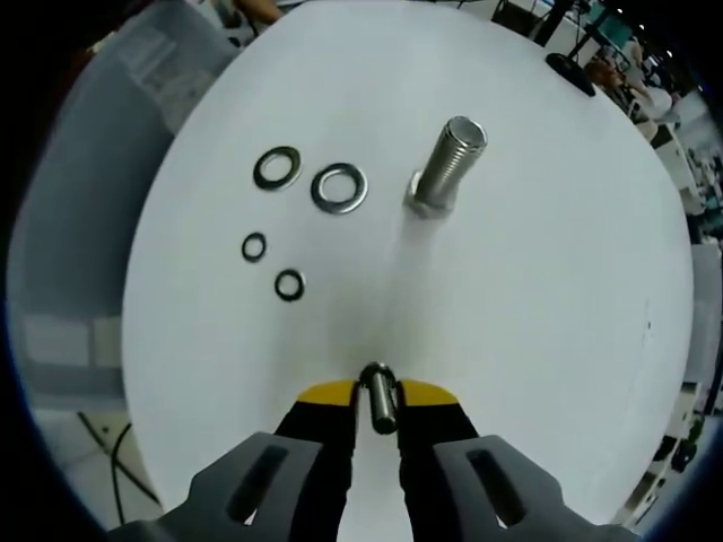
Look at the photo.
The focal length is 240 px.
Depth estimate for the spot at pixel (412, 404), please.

around 0.081 m

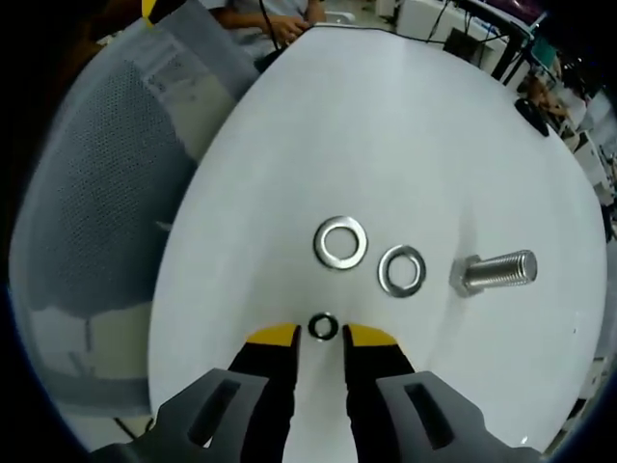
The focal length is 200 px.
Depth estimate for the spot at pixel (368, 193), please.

around 0.141 m

